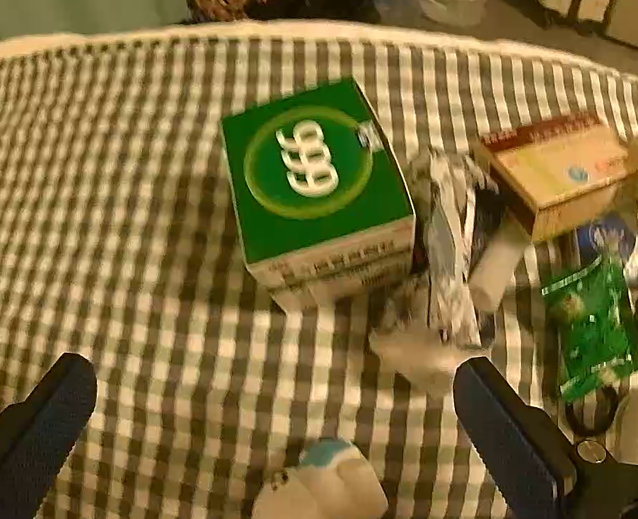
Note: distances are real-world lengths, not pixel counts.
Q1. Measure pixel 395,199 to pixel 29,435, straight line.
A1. 0.164 metres

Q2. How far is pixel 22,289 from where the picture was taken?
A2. 0.274 metres

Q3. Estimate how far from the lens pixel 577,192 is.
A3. 0.219 metres

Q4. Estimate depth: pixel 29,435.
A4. 0.069 metres

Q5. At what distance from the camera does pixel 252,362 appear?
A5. 0.244 metres

